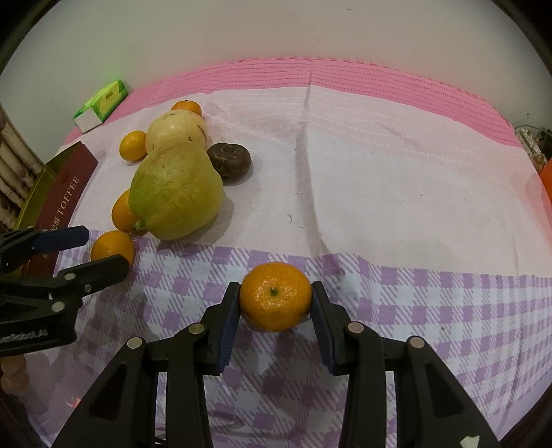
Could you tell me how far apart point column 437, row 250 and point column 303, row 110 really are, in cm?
18.8
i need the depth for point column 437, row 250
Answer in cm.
12.4
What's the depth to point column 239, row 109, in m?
0.220
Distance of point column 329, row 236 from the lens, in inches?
4.8
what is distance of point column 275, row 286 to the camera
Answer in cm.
10.0
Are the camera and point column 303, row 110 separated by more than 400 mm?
Nope
